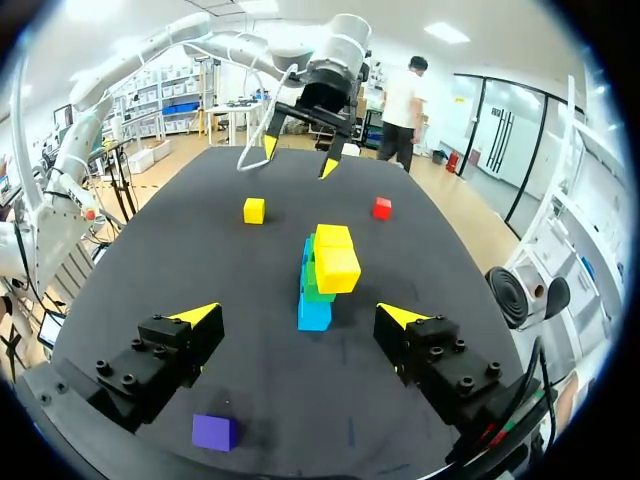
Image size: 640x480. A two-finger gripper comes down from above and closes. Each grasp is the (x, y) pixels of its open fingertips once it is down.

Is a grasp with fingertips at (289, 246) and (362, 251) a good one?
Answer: Yes

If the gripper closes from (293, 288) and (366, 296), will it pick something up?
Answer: Yes

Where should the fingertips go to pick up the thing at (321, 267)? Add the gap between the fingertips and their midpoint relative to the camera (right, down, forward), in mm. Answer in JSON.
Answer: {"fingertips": [[292, 268], [364, 274]], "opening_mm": 71, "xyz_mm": [23, 37, 198]}

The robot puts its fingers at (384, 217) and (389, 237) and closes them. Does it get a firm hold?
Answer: No

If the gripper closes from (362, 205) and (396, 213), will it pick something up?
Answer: Yes

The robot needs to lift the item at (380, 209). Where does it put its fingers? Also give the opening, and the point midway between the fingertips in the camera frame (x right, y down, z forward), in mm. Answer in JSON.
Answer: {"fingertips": [[367, 208], [392, 215]], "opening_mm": 53, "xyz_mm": [146, -41, 396]}

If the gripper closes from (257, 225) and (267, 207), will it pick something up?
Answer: Yes

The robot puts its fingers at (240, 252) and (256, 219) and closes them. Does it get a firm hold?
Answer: No

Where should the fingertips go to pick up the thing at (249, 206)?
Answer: [[240, 213], [270, 216]]

